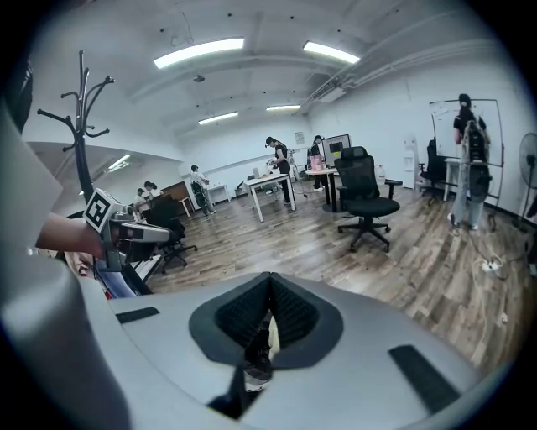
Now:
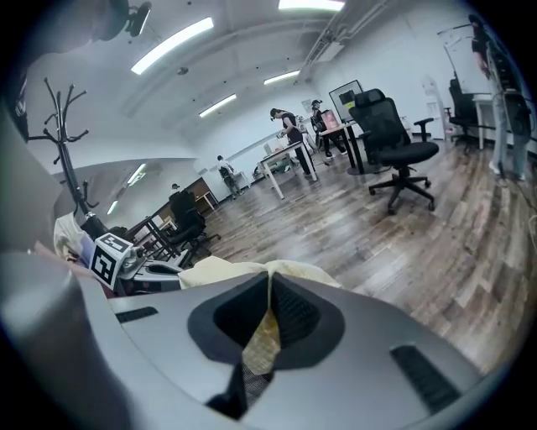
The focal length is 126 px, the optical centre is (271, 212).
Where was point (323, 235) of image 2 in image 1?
[295, 262]
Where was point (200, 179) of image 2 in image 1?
[182, 183]
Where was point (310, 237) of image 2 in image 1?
[285, 262]
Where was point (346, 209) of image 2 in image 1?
[316, 242]
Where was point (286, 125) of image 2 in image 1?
[278, 156]
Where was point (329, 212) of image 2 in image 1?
[302, 243]
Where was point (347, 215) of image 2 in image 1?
[317, 247]
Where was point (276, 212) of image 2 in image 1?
[255, 234]
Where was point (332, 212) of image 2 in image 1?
[305, 243]
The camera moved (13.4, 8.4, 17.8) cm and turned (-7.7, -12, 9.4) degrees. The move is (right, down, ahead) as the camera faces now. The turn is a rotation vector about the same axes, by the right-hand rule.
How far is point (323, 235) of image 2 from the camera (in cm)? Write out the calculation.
Same point in image 1: (295, 262)
Lens distortion: small
Corrected for the turn = (295, 262) rotated by (7.7, 12, -9.4) degrees = (329, 239)
Parallax in x = 329 - 323 = 6 px, too small to triangulate
Depth by eye ≈ 103.7 cm
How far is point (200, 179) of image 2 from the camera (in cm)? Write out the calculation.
Same point in image 1: (182, 183)
Lens distortion: too large to triangulate
Depth by eye ≈ 480.5 cm
